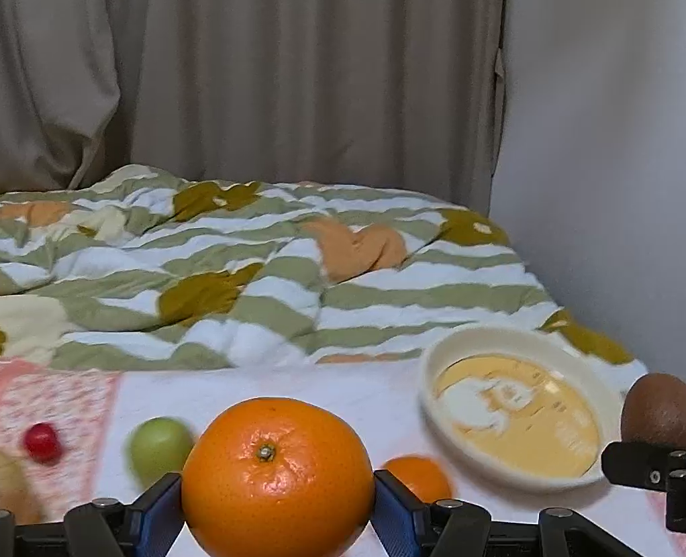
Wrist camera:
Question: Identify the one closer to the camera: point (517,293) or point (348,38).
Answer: Point (517,293)

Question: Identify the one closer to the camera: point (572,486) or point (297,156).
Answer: Point (572,486)

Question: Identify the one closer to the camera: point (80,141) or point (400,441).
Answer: Point (400,441)

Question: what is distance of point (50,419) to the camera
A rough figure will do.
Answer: Approx. 0.36 metres

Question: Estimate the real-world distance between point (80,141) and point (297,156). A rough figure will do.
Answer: Approx. 0.64 metres

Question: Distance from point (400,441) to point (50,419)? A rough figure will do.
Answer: Approx. 0.29 metres

